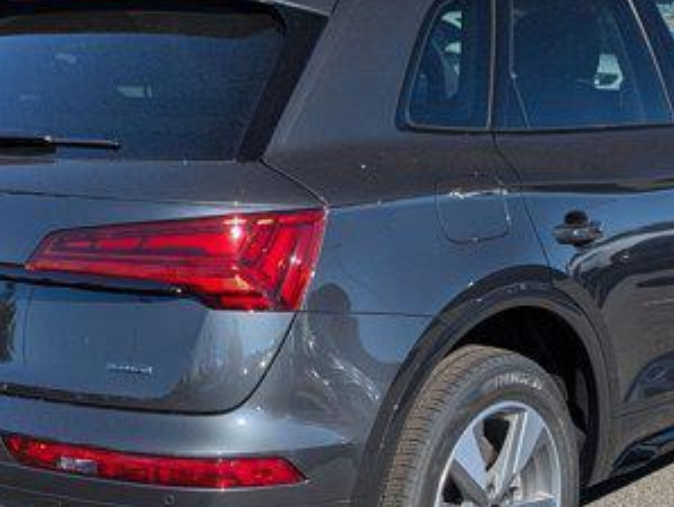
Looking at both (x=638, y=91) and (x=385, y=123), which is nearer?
(x=385, y=123)

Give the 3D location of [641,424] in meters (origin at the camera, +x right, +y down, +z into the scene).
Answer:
(0.84, 0.47, 3.96)

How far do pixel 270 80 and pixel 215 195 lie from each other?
14.6 inches

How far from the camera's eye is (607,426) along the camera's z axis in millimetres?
3789

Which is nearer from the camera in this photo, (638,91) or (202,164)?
(202,164)

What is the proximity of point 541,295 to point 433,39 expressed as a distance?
670 mm

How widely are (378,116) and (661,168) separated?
42.7 inches

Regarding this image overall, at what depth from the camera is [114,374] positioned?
9.61 feet

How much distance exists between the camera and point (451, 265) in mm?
3219

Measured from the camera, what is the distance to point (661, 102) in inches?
164

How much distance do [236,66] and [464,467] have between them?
41.6 inches

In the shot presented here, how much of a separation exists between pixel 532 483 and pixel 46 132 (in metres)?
1.47

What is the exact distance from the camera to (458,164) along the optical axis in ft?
11.0

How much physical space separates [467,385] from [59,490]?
0.94 metres

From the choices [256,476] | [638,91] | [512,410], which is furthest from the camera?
[638,91]

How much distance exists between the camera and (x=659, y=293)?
12.9 ft

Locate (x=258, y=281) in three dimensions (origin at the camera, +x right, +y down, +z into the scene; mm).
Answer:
(-156, 57, 2885)

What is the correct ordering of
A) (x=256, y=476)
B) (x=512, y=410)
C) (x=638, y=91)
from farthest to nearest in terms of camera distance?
(x=638, y=91)
(x=512, y=410)
(x=256, y=476)

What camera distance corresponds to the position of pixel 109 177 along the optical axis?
303 centimetres

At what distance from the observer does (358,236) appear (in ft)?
9.93

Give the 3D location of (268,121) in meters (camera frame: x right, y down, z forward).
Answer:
(-0.15, -0.28, 3.07)

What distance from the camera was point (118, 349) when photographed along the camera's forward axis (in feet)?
9.60
